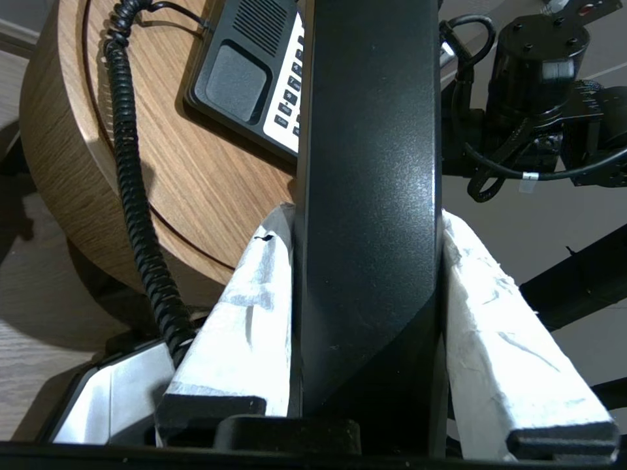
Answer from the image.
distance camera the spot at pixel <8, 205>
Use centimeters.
77.4 cm.
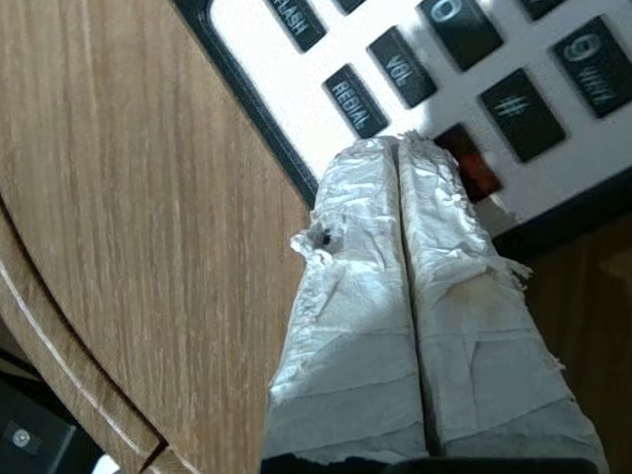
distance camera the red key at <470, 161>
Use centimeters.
11.5 cm.
